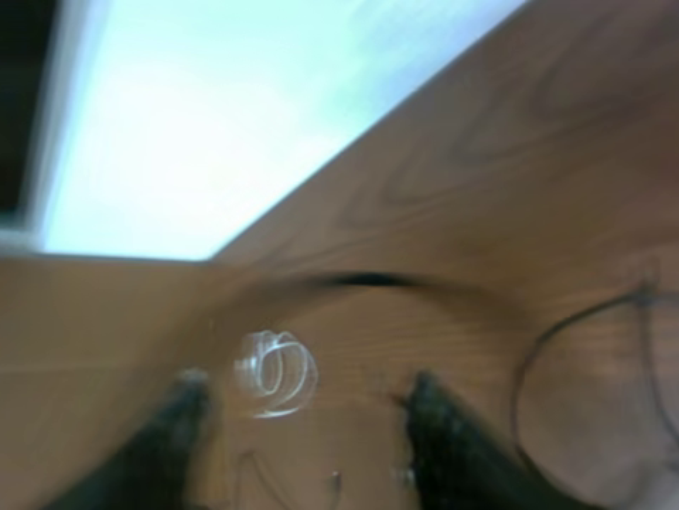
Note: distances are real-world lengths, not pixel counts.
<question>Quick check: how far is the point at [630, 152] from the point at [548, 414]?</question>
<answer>22.8 centimetres</answer>
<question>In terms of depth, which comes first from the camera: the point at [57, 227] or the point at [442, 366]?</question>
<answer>The point at [442, 366]</answer>
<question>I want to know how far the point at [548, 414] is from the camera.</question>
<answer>41.9 centimetres</answer>
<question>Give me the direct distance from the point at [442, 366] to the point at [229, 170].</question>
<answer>41.0 centimetres</answer>
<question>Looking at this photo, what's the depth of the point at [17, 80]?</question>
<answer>55.9 centimetres</answer>
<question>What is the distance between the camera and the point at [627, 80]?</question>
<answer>38.7 centimetres</answer>
